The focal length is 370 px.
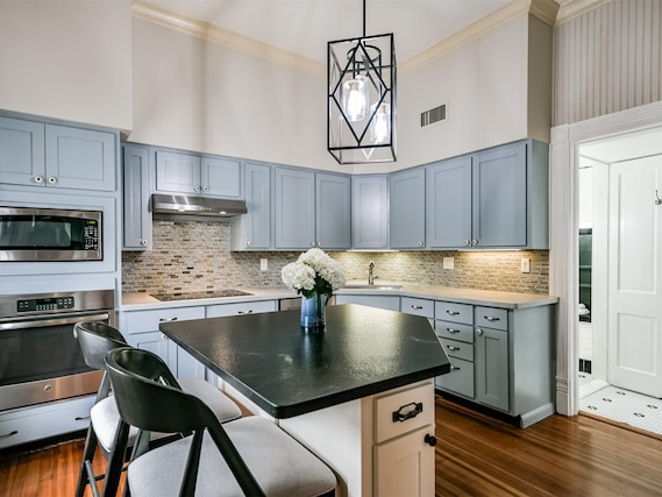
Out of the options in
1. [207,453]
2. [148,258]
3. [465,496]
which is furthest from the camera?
[148,258]

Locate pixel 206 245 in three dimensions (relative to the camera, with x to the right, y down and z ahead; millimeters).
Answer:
(-1231, -34, 3653)

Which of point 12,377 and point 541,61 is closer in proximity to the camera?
point 12,377

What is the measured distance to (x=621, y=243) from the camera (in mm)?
3691

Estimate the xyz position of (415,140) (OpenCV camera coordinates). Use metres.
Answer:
(0.90, -1.16, 4.01)

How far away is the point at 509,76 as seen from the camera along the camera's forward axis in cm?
315

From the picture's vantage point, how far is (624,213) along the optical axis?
3.66 metres

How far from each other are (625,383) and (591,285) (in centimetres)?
95

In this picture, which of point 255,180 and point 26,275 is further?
point 255,180

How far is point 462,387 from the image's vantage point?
3.17 metres

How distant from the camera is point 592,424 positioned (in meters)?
2.88

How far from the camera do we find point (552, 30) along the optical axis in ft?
10.5

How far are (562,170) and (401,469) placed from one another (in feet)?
9.22

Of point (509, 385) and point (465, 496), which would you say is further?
point (509, 385)

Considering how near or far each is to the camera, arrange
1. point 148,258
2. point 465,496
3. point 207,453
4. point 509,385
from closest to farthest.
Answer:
point 207,453 < point 465,496 < point 509,385 < point 148,258

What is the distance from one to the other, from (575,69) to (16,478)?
4.80 metres

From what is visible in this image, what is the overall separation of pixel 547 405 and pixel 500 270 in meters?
1.18

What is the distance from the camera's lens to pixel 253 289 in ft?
12.7

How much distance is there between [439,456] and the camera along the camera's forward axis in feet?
7.81

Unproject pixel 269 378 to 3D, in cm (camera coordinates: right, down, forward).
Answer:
(-18, 38, 109)

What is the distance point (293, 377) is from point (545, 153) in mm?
3024

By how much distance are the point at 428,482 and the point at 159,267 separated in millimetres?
2863

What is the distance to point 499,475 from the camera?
221cm
